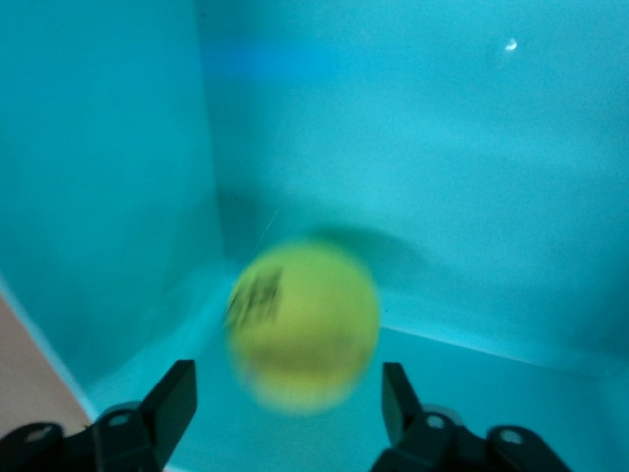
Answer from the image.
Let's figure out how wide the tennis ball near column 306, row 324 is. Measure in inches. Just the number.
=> 3.0
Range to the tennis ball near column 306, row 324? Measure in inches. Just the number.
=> 6.6
